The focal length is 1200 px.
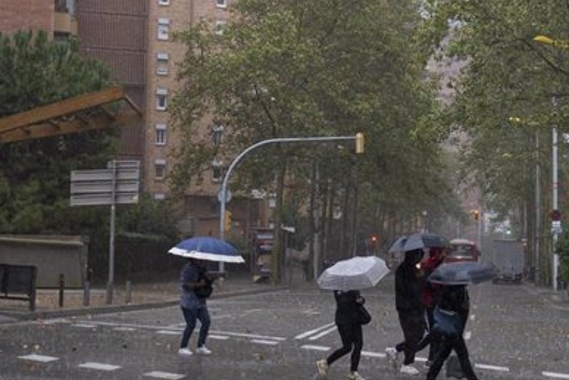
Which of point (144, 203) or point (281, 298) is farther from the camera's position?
point (144, 203)

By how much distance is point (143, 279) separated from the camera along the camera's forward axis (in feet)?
164

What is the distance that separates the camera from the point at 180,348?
16.7 m

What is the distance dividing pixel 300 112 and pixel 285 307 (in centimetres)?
2188

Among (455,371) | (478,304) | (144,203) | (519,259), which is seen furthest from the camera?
(519,259)

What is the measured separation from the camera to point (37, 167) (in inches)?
1632

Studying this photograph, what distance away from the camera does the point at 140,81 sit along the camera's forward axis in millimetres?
79072

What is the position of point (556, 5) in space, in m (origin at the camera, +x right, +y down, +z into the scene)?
(9.35, -6.34, 41.01)

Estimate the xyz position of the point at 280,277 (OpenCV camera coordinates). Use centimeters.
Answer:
(-20, 401, 5511)

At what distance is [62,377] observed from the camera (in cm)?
1296

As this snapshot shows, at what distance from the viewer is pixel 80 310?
2478 cm

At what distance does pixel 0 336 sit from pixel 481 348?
7.37m

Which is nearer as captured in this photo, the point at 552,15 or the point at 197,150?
the point at 552,15

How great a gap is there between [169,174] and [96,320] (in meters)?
31.7

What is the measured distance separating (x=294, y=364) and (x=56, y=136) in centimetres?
2761

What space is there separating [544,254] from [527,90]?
2392cm

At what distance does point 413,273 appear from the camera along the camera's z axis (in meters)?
14.6

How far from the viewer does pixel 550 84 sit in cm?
4737

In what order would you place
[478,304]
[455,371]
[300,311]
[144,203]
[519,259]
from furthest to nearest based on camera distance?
[519,259] > [144,203] > [478,304] > [300,311] > [455,371]

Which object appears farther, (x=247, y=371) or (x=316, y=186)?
(x=316, y=186)

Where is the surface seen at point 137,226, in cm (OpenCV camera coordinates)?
(-634, 155, 5186)

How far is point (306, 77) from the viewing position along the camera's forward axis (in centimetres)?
5408

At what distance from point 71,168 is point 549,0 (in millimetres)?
17482
